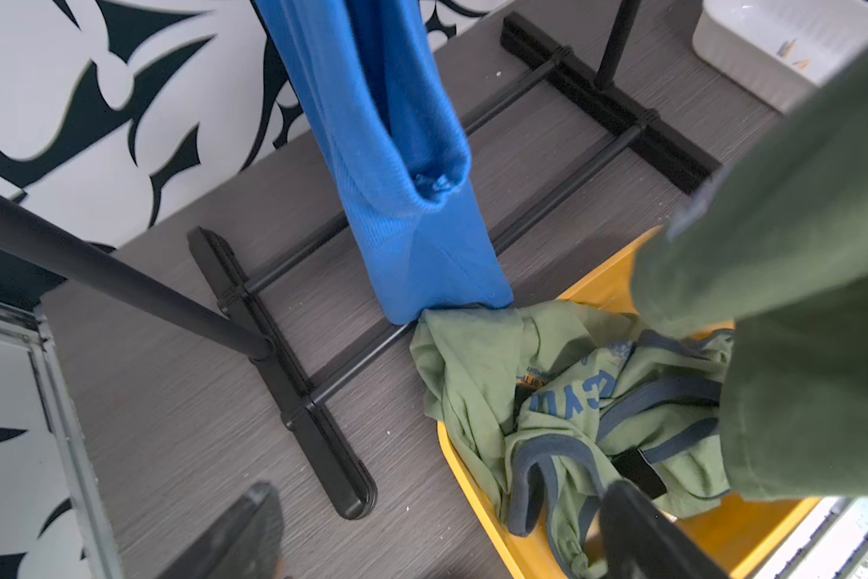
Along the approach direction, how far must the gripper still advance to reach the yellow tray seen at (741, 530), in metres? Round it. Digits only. 0.16
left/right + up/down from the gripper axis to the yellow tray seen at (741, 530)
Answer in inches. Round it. right by 10, down by 10
